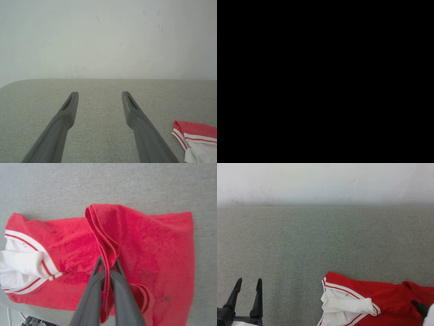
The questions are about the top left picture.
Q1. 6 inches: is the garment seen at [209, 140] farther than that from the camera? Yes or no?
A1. yes

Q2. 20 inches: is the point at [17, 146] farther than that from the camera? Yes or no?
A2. no

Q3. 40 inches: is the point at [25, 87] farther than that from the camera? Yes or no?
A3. no

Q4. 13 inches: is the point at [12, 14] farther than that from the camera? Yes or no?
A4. yes

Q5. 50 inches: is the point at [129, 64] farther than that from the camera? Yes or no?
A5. no

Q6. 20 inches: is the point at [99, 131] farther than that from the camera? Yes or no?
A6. no

